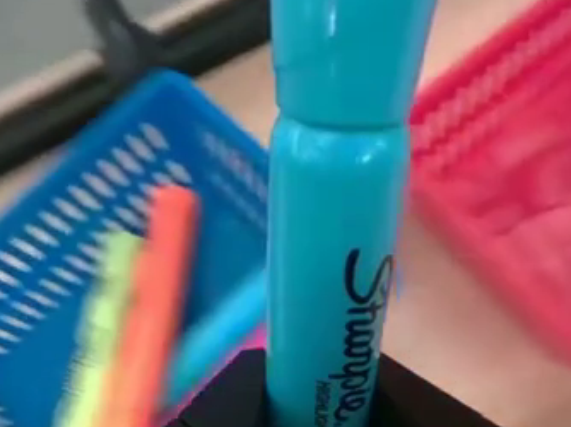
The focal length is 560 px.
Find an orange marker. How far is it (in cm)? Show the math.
Location: (135, 380)
Edges: (124, 330), (173, 342)
Size in pixels = sqrt((173 - 124)^2 + (342 - 330)^2) = 50 px
Actual size ≈ 1.8 cm
Distance from the camera = focal length * actual size / size in pixels = 560 * 1.8 / 50 = 20.2 cm
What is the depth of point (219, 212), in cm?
23.1
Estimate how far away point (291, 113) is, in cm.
6.3
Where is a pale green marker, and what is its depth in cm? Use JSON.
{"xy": [98, 333], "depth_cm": 20.2}
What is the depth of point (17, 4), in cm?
147.5
